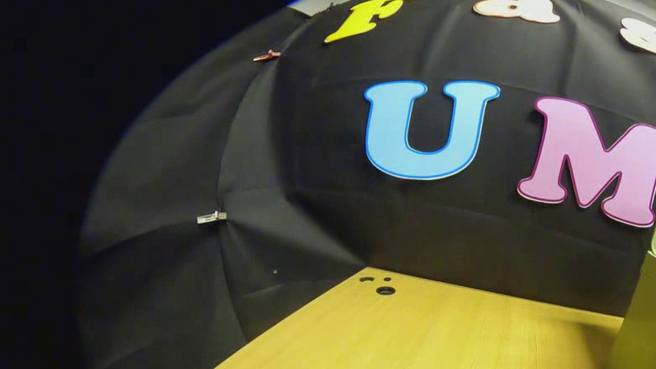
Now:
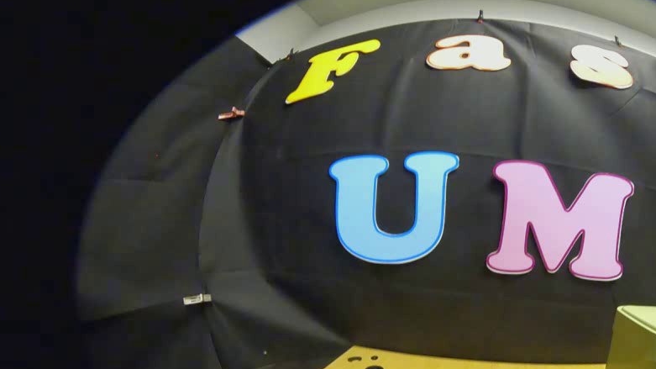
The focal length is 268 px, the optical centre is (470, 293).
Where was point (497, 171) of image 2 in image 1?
[539, 104]
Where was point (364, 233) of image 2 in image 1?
[393, 149]
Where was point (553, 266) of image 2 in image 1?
[585, 202]
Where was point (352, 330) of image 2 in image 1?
[368, 250]
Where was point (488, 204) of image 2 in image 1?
[526, 134]
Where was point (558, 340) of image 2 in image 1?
[578, 281]
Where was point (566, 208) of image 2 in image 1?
[605, 148]
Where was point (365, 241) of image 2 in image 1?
[394, 157]
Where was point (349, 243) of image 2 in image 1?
[377, 158]
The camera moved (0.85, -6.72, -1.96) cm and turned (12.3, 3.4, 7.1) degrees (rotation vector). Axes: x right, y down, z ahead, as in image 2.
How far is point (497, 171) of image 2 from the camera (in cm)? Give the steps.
Same point in image 1: (539, 104)
Lens distortion: too large to triangulate
Depth by eye ≈ 57.5 cm
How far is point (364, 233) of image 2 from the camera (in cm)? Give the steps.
Same point in image 1: (393, 149)
Lens distortion: too large to triangulate
Depth by eye ≈ 62.7 cm
